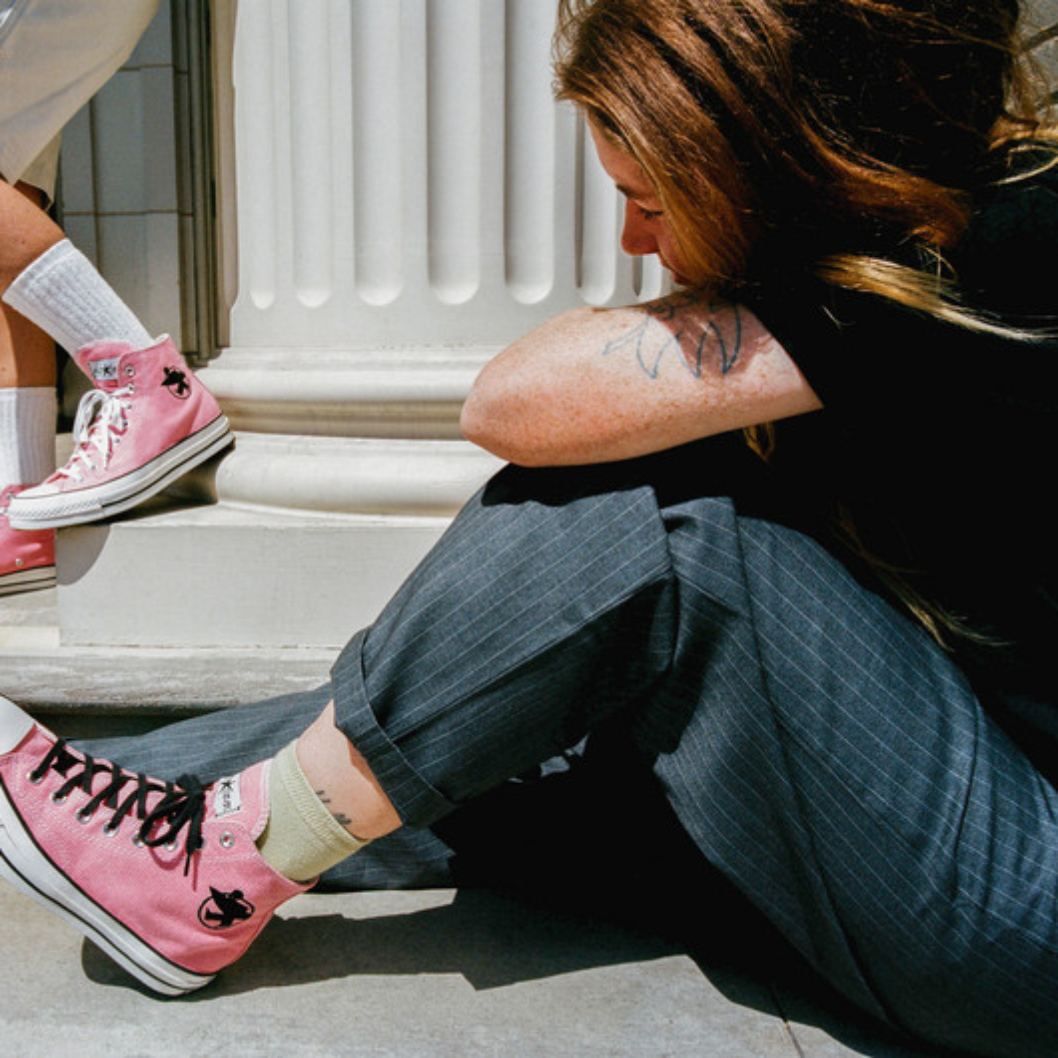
does the white crew sock at (74, 302) sit further than 70 centimetres away from the lens Yes
Who's closer to the camera, point (326, 512) or the pink high-top sneaker at (116, 843)? The pink high-top sneaker at (116, 843)
Estimate the camera's range to the white rubber sole at (28, 855). No need to be exact. Say it as you would aloud. One hundred five centimetres
